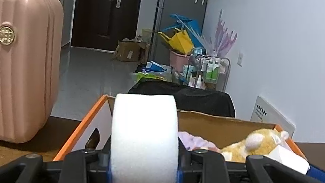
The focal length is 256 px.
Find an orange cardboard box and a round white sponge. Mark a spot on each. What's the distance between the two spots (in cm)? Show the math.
Orange cardboard box: pixel (75, 139), depth ≈ 29.4 cm
Round white sponge: pixel (144, 146), depth ≈ 10.9 cm
Offset across the image ≈ 9.5 cm
Depth offset = 29.4 - 10.9 = 18.5 cm
Straight-line distance = √(offset across the image² + depth offset²) = √(9.5² + 18.5²) = 20.8 cm
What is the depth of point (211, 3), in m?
2.64
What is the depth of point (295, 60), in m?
1.08
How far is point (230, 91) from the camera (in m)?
1.84
